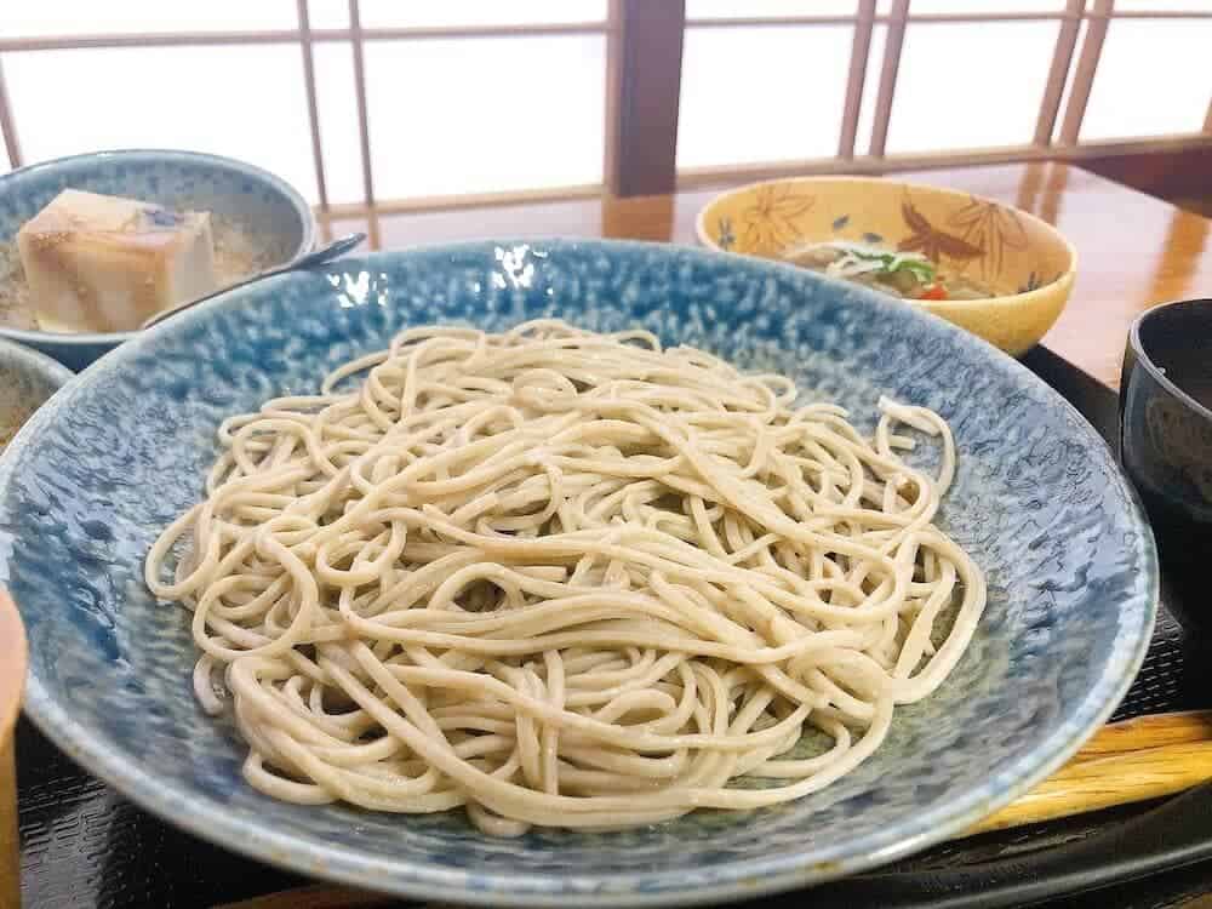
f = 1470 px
Prompt: Can you tell how much farther the camera is from the floral patterned bowl at (914,228) than from the surface at (956,529)?
Response: 14.5 centimetres

Prompt: Tell me whether the soba noodles is closer to the camera than the tofu block.
Response: yes

Prompt: the metal spoon further than 20 centimetres from cam
Response: yes

Prompt: Need the farther of the surface at (496,45) and the surface at (1015,519) from the camera.
Response: the surface at (496,45)

Prompt: What's the camera's distance to the surface at (97,467)?
Response: 34.8 centimetres

Prompt: How long would a straight line from the soba noodles at (565,582) to the tofu block at (112,262) be?
Response: 18.1 centimetres

